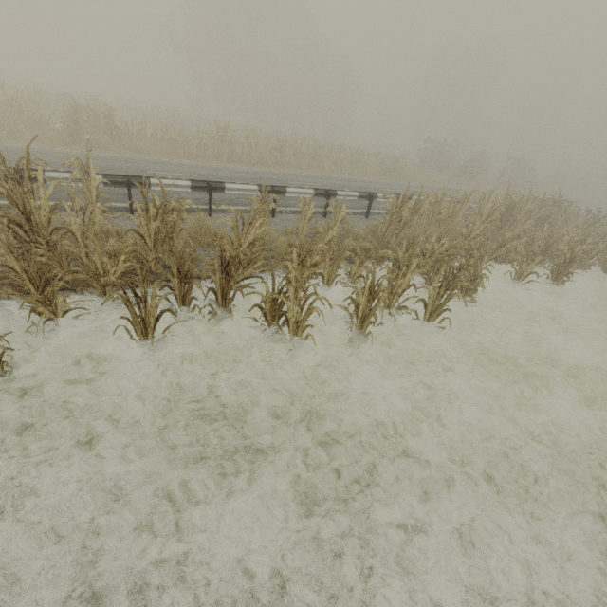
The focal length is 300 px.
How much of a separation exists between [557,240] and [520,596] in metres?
11.7

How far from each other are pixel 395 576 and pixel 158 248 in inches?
222

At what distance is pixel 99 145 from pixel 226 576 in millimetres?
17821

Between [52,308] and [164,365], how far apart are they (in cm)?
166

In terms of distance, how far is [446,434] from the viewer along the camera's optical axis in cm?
460

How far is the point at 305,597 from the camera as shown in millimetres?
2758

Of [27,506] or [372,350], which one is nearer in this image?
[27,506]

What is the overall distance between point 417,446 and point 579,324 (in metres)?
7.91

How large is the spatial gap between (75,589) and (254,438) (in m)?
2.03

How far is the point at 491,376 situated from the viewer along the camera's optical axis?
6.02 m

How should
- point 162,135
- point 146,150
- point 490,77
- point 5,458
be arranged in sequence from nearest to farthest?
point 5,458 < point 146,150 < point 162,135 < point 490,77

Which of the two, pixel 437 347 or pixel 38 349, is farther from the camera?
pixel 437 347

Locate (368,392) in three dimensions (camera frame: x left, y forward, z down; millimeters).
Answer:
(-1085, 5070, 1481)

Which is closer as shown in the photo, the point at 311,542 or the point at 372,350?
the point at 311,542

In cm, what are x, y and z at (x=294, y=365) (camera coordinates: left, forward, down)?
(16, 530, 109)

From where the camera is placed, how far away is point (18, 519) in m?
2.88

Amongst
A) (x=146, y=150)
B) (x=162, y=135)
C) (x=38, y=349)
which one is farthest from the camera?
(x=162, y=135)

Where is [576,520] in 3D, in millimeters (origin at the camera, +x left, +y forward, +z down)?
(-3427, 3814, 2724)

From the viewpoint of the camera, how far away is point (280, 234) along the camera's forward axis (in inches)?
336

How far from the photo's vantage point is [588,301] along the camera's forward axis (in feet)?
34.0

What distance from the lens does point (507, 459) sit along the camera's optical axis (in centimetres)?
441
